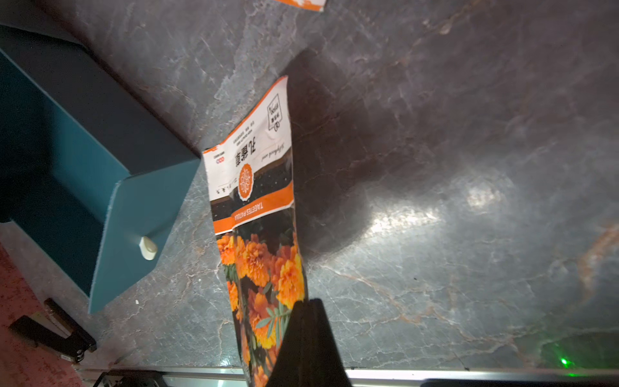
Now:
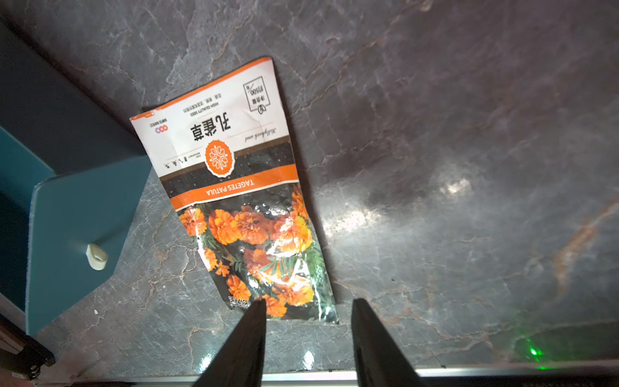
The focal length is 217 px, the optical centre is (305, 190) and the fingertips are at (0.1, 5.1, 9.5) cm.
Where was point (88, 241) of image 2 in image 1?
[142, 234]
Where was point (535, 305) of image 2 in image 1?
[561, 308]
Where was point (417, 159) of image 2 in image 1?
[438, 164]
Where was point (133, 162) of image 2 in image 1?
[183, 166]
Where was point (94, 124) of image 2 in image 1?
[154, 133]
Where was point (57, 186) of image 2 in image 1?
[130, 184]
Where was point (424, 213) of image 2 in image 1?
[445, 215]
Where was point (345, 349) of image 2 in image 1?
[367, 346]
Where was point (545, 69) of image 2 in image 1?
[560, 82]
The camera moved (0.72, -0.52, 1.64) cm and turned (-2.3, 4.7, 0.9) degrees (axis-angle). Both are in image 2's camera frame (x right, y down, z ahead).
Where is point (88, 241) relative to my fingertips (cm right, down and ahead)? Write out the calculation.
Same point in image 1: (142, 234)
Lens distortion: small
With the camera's turn undone = (142, 234) rotated by (2.3, -4.7, -0.9) degrees = (114, 231)
Shift in x = 114 - 88 = 26 px
Pixels from centre = 114 - 305 = -191 px
Depth = (focal length * move right - pixels from centre * move ahead) / shift = (217 * 0.72 - (-191) * 1.64) / 26 = (156.24 - (-313.24)) / 26 = 469.48 / 26 = 18.1 cm
Right of the camera ~ -18.2 cm
Down from the camera ~ 4.0 cm
From the fingertips = (right, down, depth) - fingertips = (-18.2, 4.0, 18.1) - (0.1, 5.1, 9.5) = (-18.3, -1.1, 8.6) cm
Would the fingertips close on that exact spot? no
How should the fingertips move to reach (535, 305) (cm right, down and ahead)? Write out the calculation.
Same point in image 1: (561, 308)
Lens distortion: small
With the camera's turn undone = (561, 308) rotated by (2.3, -4.7, -0.9) degrees = (519, 284)
Shift in y = 284 - 305 = -21 px
Pixels from centre = 284 - 190 = 94 px
Depth = (focal length * move down - pixels from centre * move ahead) / shift = (217 * (-0.52) - 94 * 1.64) / (-21) = (-112.84 - 154.16) / (-21) = -267 / (-21) = 12.7 cm
Right of the camera ~ 13.5 cm
Down from the camera ~ 6.3 cm
From the fingertips = (right, down, depth) - fingertips = (13.5, 6.3, 12.7) - (0.1, 5.1, 9.5) = (13.4, 1.2, 3.2) cm
Would the fingertips close on that exact spot? no
